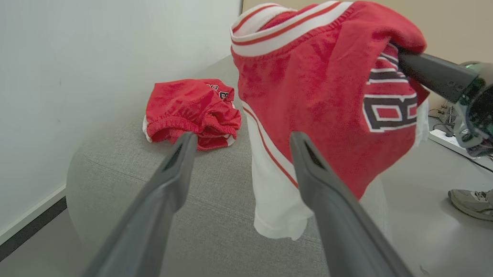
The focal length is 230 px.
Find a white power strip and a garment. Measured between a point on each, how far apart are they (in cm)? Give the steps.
White power strip: at (437, 135), depth ≈ 110.2 cm
Garment: at (191, 107), depth ≈ 36.3 cm
Difference in the image plane ≈ 105.2 cm
Depth difference = 110.2 − 36.3 = 73.9 cm
Distance = √(difference in the image plane² + depth difference²) = √(105.2² + 73.9²) = 128.6 cm
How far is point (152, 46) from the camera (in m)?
0.818
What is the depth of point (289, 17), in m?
0.177
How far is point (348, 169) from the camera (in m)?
0.171
